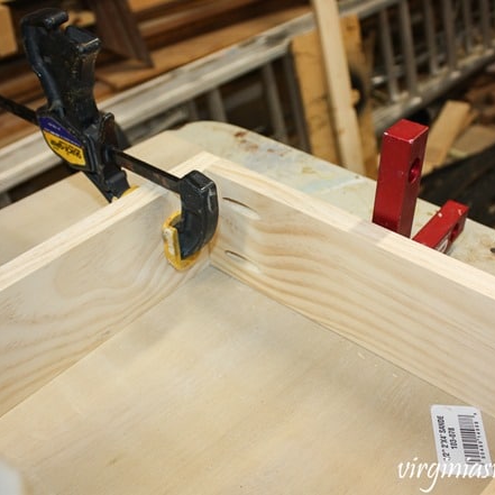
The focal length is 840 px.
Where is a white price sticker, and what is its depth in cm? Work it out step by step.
Position in the image: (460, 441)
Opposite edges: (446, 405), (475, 476)
Size in pixels = sqrt((475 - 446)^2 + (476 - 405)^2) = 77 px
Physical size ≈ 5.0 cm
Distance from the camera = focal length * physical size / size in pixels = 840 * 5.0 / 77 = 54.5 cm
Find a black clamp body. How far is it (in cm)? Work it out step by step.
Position in the image: (98, 128)
Opposite edges: (21, 20), (203, 245)
Size in pixels = sqrt((203 - 21)^2 + (245 - 20)^2) = 289 px
Physical size ≈ 20.8 cm
Distance from the camera = focal length * physical size / size in pixels = 840 * 20.8 / 289 = 60.5 cm
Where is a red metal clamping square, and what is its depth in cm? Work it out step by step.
Position in the image: (400, 175)
Opposite edges: (392, 229), (408, 120)
Size in pixels = sqrt((408 - 392)^2 + (229 - 120)^2) = 110 px
Physical size ≈ 7.3 cm
Distance from the camera = focal length * physical size / size in pixels = 840 * 7.3 / 110 = 55.7 cm
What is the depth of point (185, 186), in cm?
57.3
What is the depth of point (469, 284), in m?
0.52
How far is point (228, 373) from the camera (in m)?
0.59
